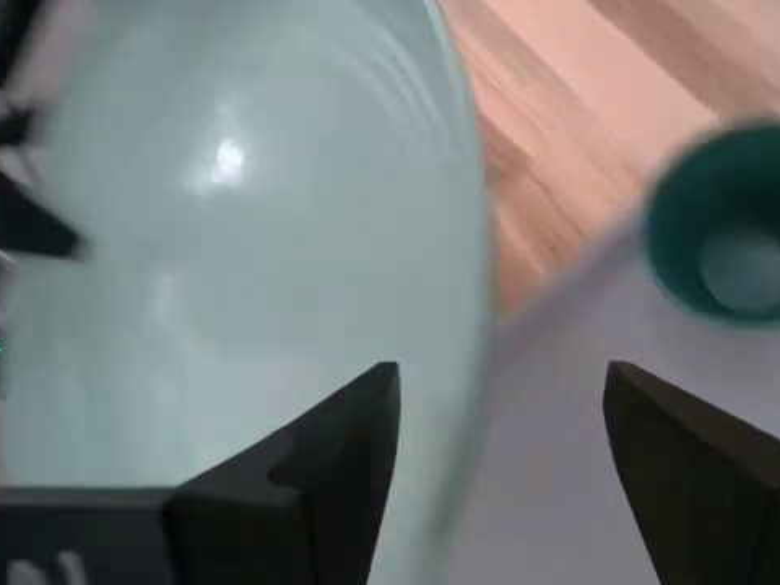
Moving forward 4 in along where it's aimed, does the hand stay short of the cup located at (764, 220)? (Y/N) Y
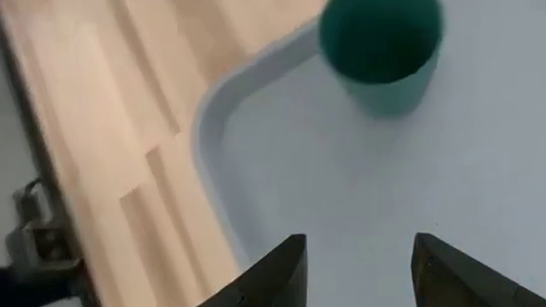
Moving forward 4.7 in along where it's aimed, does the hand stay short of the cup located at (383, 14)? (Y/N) Y
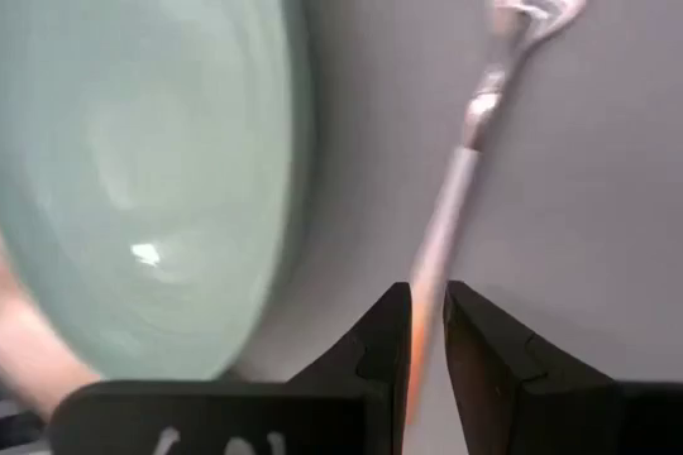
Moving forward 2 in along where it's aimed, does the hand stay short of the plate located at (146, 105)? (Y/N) Y
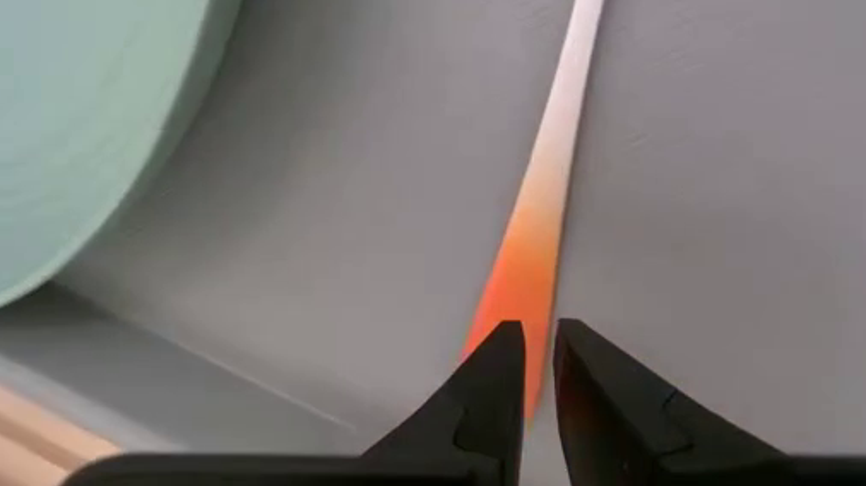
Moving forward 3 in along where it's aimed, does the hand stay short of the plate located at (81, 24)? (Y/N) N
